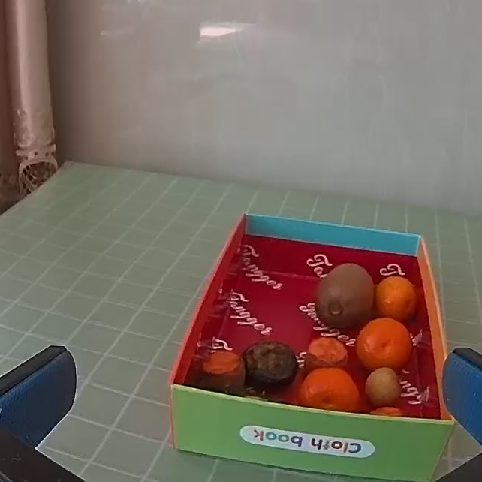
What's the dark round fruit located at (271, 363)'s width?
about 3.6 cm
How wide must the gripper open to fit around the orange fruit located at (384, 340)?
about 3.9 cm
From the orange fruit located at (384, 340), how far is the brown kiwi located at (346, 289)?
about 5.8 cm
